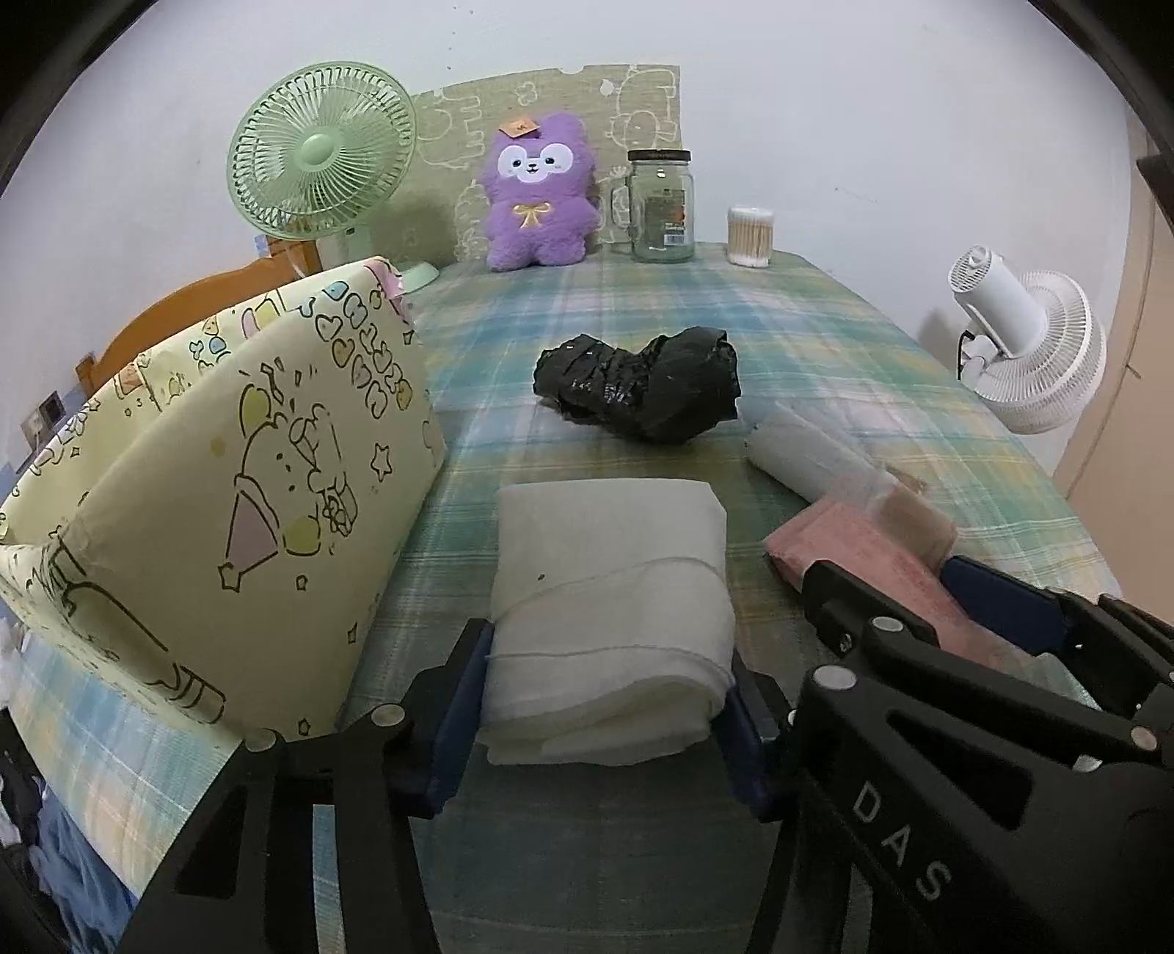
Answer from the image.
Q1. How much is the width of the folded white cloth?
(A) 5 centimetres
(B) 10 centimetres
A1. (A)

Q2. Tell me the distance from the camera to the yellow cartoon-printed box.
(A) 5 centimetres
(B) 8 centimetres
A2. (B)

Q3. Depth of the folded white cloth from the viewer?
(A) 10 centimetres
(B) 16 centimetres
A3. (A)

